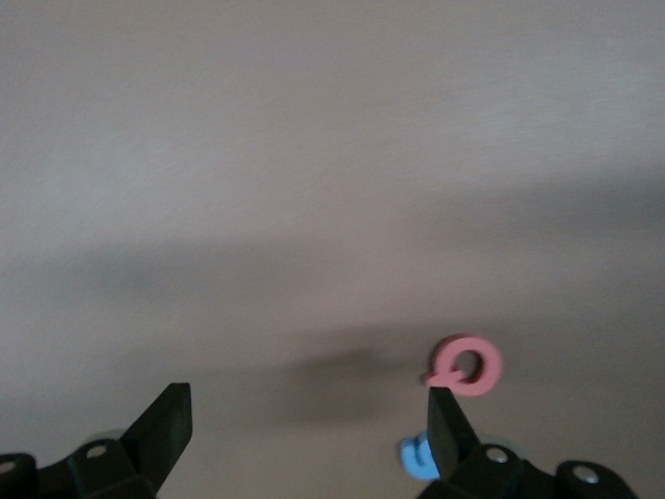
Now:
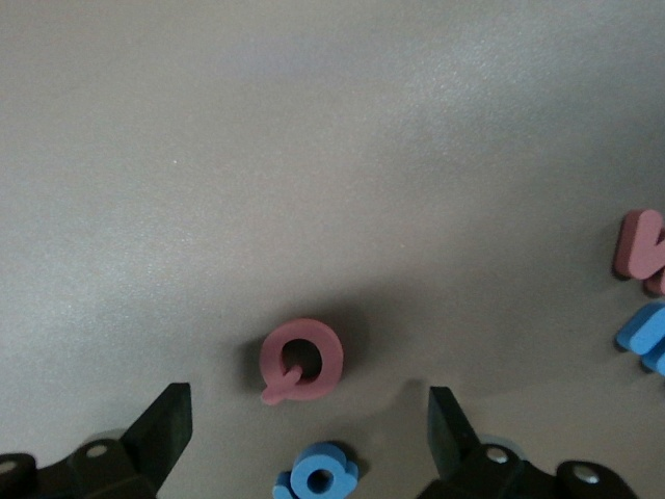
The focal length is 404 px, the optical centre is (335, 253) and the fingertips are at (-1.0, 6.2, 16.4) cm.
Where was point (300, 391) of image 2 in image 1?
[460, 388]
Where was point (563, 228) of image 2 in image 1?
out of view
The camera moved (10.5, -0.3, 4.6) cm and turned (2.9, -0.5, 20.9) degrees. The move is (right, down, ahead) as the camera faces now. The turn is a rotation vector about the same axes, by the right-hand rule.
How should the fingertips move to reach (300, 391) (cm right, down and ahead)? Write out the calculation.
Match in image 1: (460, 388)
Lens distortion: small
With the camera's turn undone = (460, 388) rotated by (-2.9, 0.5, -20.9) degrees = (510, 356)
Disparity in x = 510 − 300 = 210 px
Pixels from centre = 510 − 335 = 175 px
Depth = (focal length × move right − pixels from centre × move ahead) ÷ disparity = (404 × 10.5 − 175 × 4.6) ÷ 210 = (4242 − 805) ÷ 210 = 3437 ÷ 210 = 16.4 cm
Right of the camera = (x − centre x) × depth ÷ focal length = (300 − 335) × 16.4 ÷ 404 = -1.4 cm
Down from the camera = (y − centre y) × depth ÷ focal length = (391 − 253) × 16.4 ÷ 404 = 5.6 cm
From the fingertips = (right, down, depth) − fingertips = (-1.4, 5.6, 16.4) − (-1.0, 6.2, 16.4) = (-0.4, -0.6, 0.0) cm
Would the fingertips close on that exact spot? yes
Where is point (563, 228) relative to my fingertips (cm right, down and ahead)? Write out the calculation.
Match in image 1: out of view, so can't triangulate
Depth by eye ≈ 15.3 cm
Right of the camera = (x − centre x) × depth ÷ focal length = (563 − 335) × 15.3 ÷ 404 = 8.6 cm
Down from the camera = (y − centre y) × depth ÷ focal length = (228 − 253) × 15.3 ÷ 404 = -0.9 cm
From the fingertips = (right, down, depth) − fingertips = (8.6, -0.9, 15.3) − (-1.0, 6.2, 16.4) = (9.6, -7.1, -1.1) cm
Would the fingertips close on that exact spot? no
